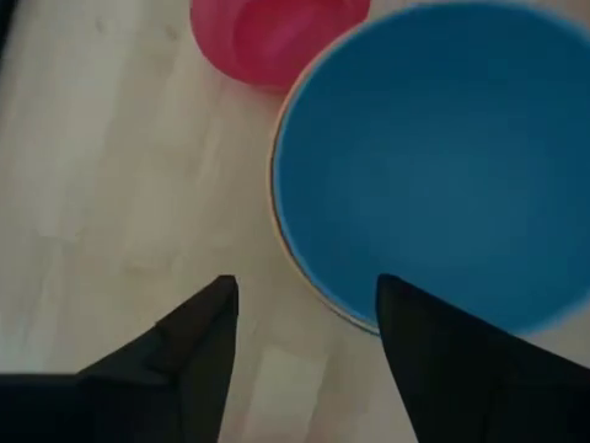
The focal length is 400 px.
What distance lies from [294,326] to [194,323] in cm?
21.0

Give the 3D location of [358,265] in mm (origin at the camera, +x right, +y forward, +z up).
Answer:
(30, 194, -21)

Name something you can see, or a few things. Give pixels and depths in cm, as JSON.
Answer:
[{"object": "magenta bowl", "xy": [272, 36], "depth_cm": 28.8}]

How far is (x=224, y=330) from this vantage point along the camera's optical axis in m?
0.084

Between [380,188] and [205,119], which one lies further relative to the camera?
[205,119]

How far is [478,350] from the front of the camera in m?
0.067

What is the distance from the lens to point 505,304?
7.16 inches

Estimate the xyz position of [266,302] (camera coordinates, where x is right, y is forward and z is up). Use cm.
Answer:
(-2.1, 28.0, -5.7)

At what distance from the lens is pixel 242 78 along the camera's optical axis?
0.279 m

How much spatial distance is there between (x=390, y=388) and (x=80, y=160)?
0.290 metres

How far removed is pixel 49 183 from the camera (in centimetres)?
31.9

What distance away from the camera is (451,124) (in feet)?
0.639

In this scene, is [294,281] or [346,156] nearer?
[346,156]

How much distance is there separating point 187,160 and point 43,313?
174 millimetres

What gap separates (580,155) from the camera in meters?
0.180

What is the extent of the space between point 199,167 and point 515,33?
210mm

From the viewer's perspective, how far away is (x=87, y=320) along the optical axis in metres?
0.305
